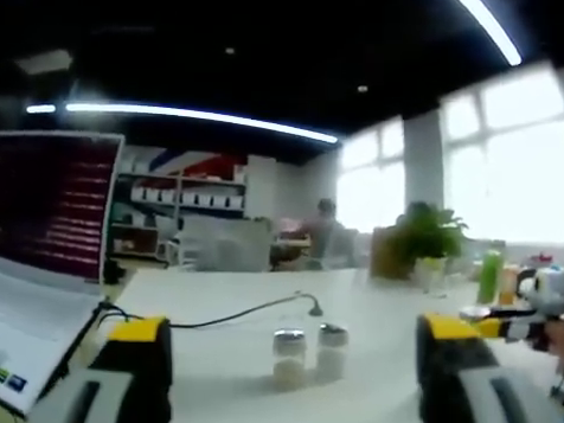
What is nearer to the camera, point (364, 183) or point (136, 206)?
point (364, 183)

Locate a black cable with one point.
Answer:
[216,321]

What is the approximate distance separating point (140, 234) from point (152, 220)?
15.02 inches

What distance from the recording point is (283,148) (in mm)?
5745

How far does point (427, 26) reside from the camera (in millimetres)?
1550

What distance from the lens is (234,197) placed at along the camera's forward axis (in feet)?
16.936

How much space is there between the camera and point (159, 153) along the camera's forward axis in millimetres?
4741

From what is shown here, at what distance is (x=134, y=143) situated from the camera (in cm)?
453.0

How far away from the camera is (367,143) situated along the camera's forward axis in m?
3.835

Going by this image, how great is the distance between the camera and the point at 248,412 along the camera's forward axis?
0.230 metres

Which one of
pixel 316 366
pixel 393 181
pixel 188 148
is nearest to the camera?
pixel 316 366

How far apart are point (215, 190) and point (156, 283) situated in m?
4.432

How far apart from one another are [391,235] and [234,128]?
176.26 inches

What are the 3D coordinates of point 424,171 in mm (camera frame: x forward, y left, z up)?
(2721, -1792, 511)

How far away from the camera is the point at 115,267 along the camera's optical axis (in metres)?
2.715

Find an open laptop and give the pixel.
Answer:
(11, 256)

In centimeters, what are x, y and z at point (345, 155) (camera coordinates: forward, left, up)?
(441.0, -116.9, 103.6)

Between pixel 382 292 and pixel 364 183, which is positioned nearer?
pixel 382 292

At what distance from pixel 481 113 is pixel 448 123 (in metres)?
0.498
